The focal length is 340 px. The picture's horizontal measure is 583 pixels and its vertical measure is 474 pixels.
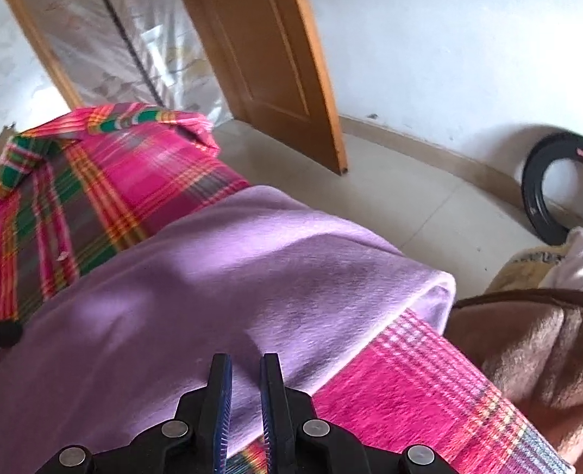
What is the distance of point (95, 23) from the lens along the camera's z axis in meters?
1.273

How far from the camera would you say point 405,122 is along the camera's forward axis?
51.91 inches

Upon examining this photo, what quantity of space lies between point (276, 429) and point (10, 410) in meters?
0.190

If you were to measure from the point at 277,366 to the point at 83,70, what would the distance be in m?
1.872

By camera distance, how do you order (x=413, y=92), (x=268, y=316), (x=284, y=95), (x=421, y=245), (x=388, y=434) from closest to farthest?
(x=388, y=434), (x=268, y=316), (x=421, y=245), (x=413, y=92), (x=284, y=95)

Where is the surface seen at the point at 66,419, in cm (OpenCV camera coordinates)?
(-11.4, 9.2, 12.5)

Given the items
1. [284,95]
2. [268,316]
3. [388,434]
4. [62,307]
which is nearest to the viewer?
[388,434]

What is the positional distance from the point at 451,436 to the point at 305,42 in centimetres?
116.7

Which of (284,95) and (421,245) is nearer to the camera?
(421,245)

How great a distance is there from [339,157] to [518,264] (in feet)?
3.175

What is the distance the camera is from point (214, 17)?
4.531 ft

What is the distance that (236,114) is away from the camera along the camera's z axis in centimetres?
197.9

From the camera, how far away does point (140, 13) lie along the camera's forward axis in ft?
4.636

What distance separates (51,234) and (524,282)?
61.4 cm

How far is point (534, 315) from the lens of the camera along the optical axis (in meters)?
0.326

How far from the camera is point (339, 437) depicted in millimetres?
70

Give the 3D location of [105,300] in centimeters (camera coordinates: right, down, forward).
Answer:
(-10.8, 3.5, 17.1)

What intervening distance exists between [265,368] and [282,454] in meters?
0.038

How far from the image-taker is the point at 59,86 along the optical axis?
111.5 cm

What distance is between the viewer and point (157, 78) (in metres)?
1.668

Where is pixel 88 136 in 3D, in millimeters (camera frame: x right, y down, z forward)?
(-333, -181, 476)

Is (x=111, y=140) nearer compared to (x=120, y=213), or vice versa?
(x=120, y=213)

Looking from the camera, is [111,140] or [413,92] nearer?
[111,140]
